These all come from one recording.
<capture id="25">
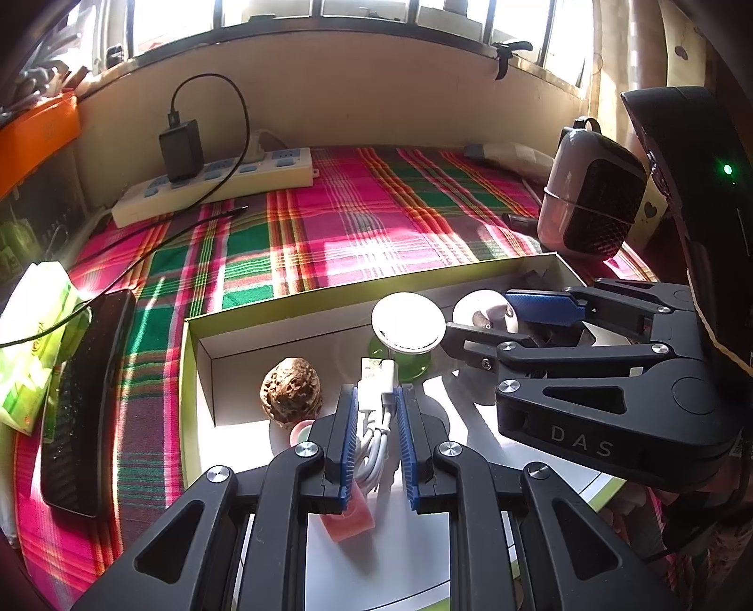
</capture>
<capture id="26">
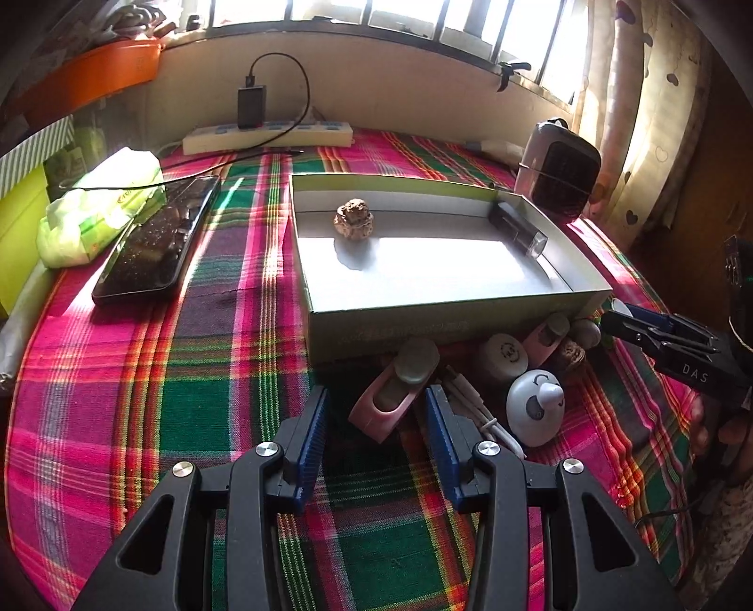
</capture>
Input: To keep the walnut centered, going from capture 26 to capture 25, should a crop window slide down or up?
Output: down
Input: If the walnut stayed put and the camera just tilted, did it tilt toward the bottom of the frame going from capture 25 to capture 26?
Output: yes
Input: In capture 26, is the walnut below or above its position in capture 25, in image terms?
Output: above
